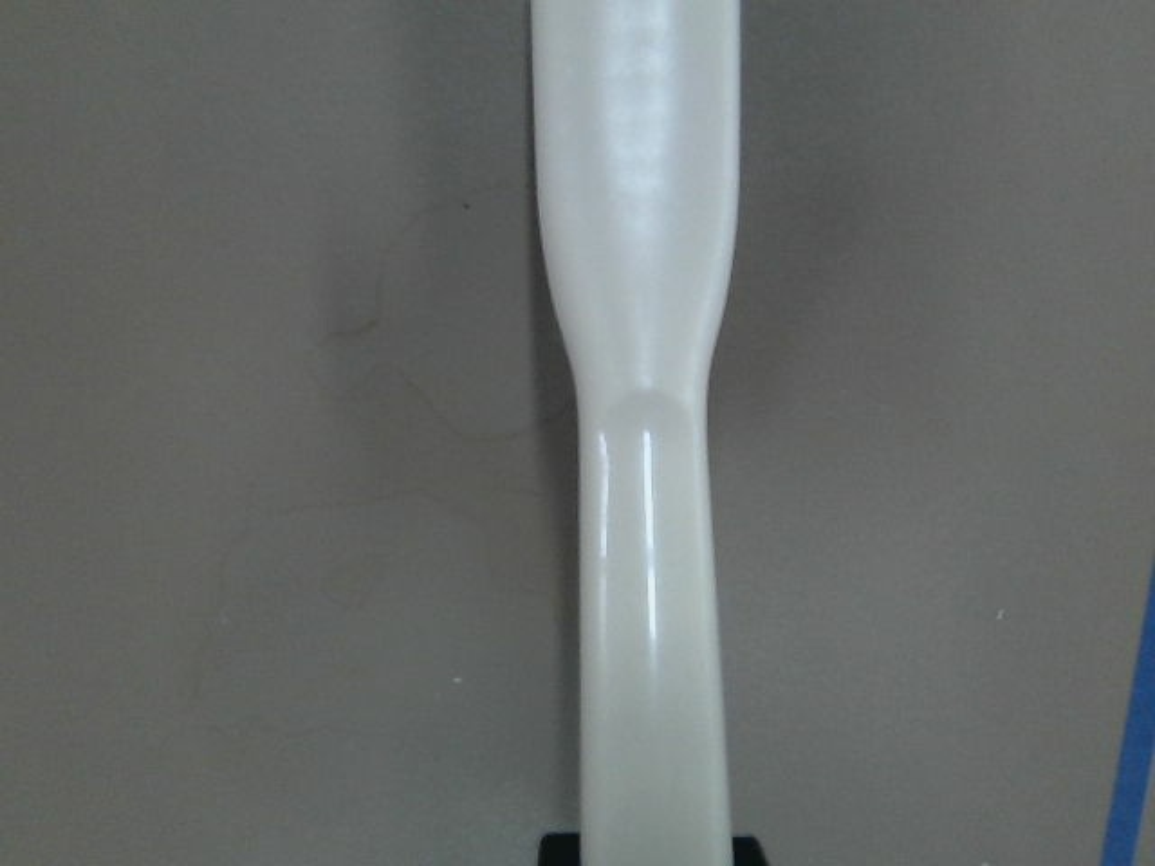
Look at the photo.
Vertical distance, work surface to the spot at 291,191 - 0.0 centimetres
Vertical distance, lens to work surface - 23.3 centimetres
